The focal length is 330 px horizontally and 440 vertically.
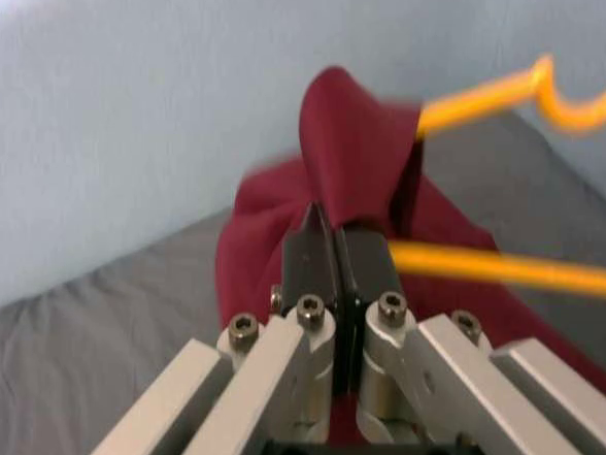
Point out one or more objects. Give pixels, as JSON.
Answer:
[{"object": "garment", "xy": [358, 143]}]

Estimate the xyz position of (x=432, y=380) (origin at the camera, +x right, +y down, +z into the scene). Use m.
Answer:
(0.030, 0.027, 0.078)

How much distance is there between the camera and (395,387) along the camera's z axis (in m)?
0.095

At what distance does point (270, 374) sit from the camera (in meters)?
0.072

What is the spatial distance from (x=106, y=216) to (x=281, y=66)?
36.7 centimetres

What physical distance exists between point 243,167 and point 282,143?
0.080 meters

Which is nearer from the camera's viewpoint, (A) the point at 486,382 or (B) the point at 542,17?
(A) the point at 486,382

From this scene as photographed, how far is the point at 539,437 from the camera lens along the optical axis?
2.30 inches

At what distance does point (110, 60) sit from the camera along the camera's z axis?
0.452 m

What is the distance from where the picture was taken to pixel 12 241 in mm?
550

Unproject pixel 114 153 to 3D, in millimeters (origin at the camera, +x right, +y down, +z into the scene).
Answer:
(-304, -90, 525)

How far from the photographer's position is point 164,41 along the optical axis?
45.9 cm

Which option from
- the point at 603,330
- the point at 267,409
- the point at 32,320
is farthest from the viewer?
the point at 32,320

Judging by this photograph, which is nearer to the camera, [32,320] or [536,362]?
[536,362]

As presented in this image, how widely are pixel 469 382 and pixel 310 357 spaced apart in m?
0.038

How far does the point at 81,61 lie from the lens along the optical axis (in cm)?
44.1

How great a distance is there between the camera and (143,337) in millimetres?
488

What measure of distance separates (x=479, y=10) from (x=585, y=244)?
336 millimetres
